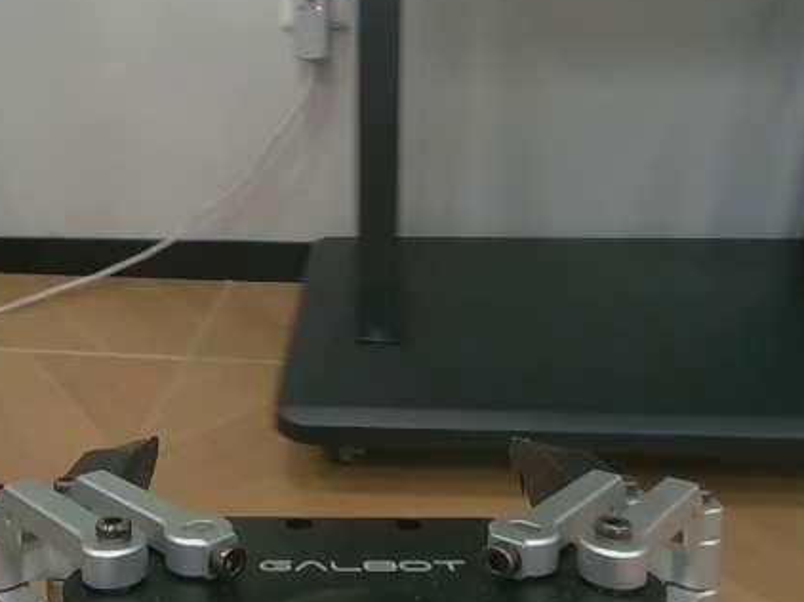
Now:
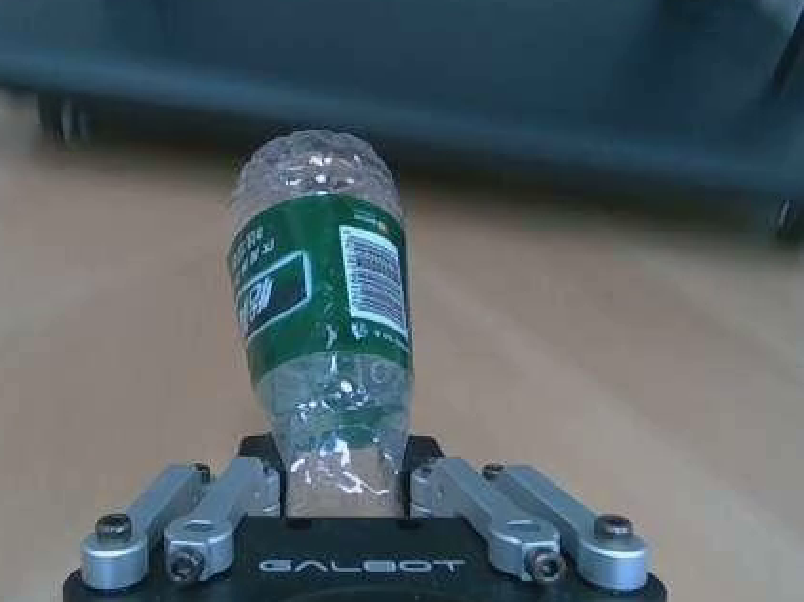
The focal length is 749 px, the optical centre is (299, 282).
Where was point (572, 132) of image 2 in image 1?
[759, 420]
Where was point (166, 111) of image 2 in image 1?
[433, 442]
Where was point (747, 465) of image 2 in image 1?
out of view
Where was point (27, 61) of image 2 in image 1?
[331, 418]
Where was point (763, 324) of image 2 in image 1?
out of view
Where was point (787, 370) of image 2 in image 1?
out of view
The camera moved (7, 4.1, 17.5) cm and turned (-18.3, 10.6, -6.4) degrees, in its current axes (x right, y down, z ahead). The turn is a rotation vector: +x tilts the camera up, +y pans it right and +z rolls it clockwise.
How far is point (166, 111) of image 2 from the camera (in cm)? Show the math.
Same point in image 1: (433, 442)
Lens distortion: small
Without the rotation = (433, 442) rotated by (18.3, -10.6, 6.4) degrees = (286, 205)
Shift in x = 286 - 166 = 120 px
Pixels from centre = 286 - 299 = -13 px
Depth = (focal length * move right - pixels from centre * move ahead) / shift = (749 * 7 - (-13) * 17.5) / 120 = (5243 - (-227.5)) / 120 = 5470.5 / 120 = 45.6 cm
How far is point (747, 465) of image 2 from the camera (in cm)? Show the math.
Same point in image 1: out of view, so can't triangulate
Estimated depth ~ 40.4 cm
